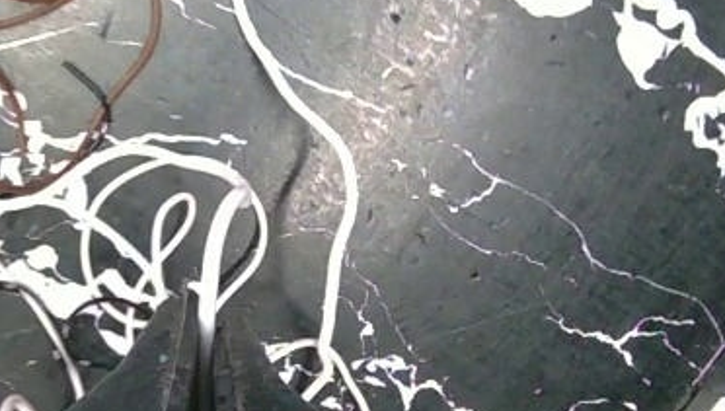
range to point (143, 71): 0.220 m.
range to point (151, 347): 0.110 m.
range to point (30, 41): 0.211 m.
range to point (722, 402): 0.280 m.
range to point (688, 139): 0.260 m.
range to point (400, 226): 0.244 m.
